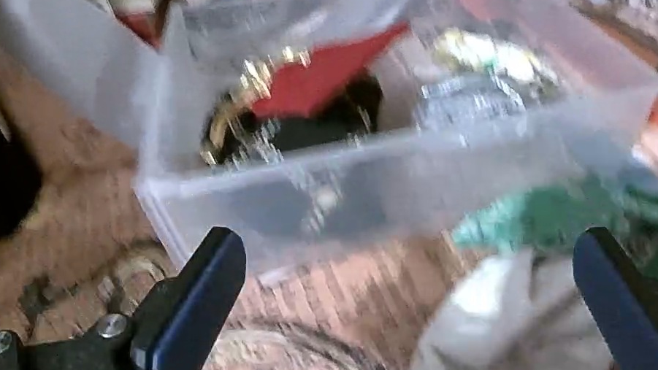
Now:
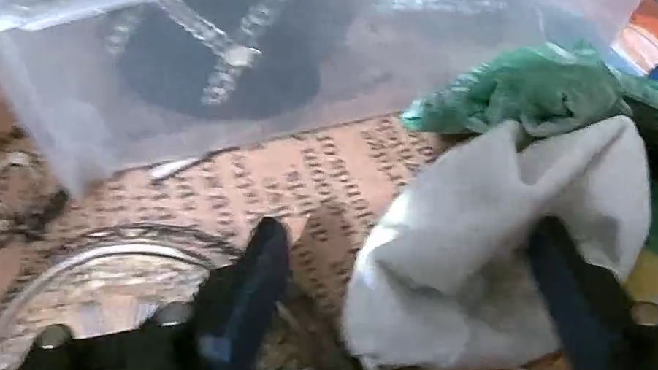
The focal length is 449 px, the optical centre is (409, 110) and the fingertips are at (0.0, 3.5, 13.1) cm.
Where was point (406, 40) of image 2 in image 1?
[453, 179]
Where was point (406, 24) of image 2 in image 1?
[452, 170]
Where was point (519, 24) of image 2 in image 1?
[545, 151]
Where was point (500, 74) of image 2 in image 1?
[524, 209]
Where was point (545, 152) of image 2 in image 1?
[549, 266]
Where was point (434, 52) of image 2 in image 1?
[476, 182]
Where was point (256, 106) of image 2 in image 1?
[340, 231]
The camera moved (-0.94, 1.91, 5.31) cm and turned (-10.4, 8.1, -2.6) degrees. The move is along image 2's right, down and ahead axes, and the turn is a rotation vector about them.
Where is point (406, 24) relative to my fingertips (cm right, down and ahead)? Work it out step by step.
In image 1: (452, 170)
Lens distortion: small
With the camera's turn undone = (452, 170) rotated by (10.4, -8.1, 2.6) degrees = (387, 88)
Shift in y = 88 - 24 = 64 px
Pixels from centre = 88 - 110 = -22 px
Depth = (focal length * move down - pixels from centre * move ahead) / shift = (449 * 1.91 - (-22) * 5.31) / 64 = (857.59 - (-116.82)) / 64 = 974.41 / 64 = 15.2 cm
Right of the camera = (x - centre x) * depth / focal length = (406 - 409) * 15.2 / 449 = -0.1 cm
Down from the camera = (y - centre y) * depth / focal length = (24 - 110) * 15.2 / 449 = -2.9 cm
Offset = (right, down, depth) - fingertips = (-0.1, -2.9, 15.2) - (0.0, 3.5, 13.1) = (-0.1, -6.4, 2.1) cm
Between the fingers? no
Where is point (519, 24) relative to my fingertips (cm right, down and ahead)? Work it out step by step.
In image 1: (545, 151)
Lens distortion: too large to triangulate
Depth ≈ 16.8 cm
Right of the camera ≈ 4.3 cm
Down from the camera ≈ -3.3 cm
Offset = (right, down, depth) - fingertips = (4.3, -3.3, 16.8) - (0.0, 3.5, 13.1) = (4.3, -6.8, 3.7) cm
Between the fingers? no
